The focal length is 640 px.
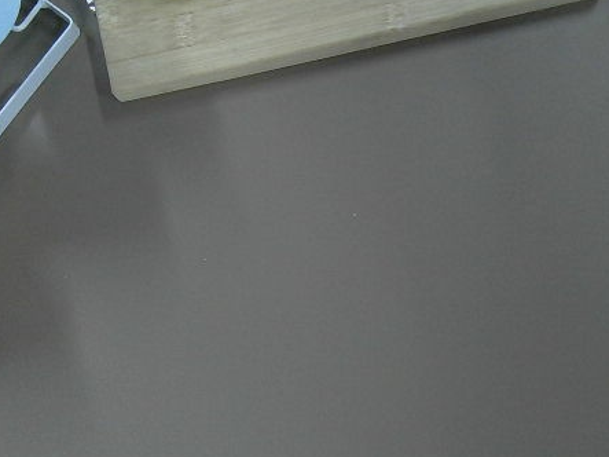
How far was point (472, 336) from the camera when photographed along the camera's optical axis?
1.292 feet

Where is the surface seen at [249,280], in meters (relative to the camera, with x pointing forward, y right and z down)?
(0.402, -0.035, 0.033)

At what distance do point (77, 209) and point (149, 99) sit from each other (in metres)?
0.084

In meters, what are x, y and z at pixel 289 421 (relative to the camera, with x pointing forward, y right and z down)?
(0.387, -0.009, 0.119)

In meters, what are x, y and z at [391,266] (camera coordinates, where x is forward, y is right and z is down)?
(0.402, 0.055, 0.024)

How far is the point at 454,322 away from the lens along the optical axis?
1.297 feet

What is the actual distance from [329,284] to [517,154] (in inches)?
5.79

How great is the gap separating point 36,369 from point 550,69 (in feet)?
1.244

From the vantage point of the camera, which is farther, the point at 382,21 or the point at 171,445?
the point at 382,21

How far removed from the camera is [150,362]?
39.4 centimetres

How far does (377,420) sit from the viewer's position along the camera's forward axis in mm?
386

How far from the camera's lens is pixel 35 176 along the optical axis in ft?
1.361

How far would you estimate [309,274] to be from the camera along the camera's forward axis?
402mm

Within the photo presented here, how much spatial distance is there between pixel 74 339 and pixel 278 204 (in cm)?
15.2

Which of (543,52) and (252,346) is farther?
(543,52)

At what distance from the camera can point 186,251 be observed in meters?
0.405

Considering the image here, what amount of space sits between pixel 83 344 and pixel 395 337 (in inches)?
7.65

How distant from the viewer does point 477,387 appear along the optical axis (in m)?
0.389

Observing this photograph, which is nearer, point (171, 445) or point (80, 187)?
point (171, 445)

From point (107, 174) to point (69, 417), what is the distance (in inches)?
6.06

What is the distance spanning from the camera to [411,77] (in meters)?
0.422
